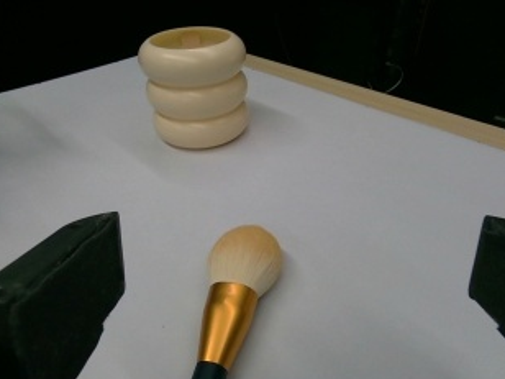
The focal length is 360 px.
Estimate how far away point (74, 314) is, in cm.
6.3
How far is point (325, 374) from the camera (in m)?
0.189
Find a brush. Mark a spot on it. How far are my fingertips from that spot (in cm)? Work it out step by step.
Where the fingertips would meet: pixel (288, 217), depth ≈ 11.2 cm
Brush: pixel (245, 258), depth ≈ 21.6 cm
Ahead = object depth − fingertip depth = 21.6 − 11.2 = 10.4 cm
Right of the fingertips ≈ -1.8 cm
Down from the fingertips ≈ 3.1 cm
Total distance = √(ahead² + right² + down²) = √(10.4² + (-1.8)² + 3.1²) = 11.0 cm
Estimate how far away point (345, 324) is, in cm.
21.1
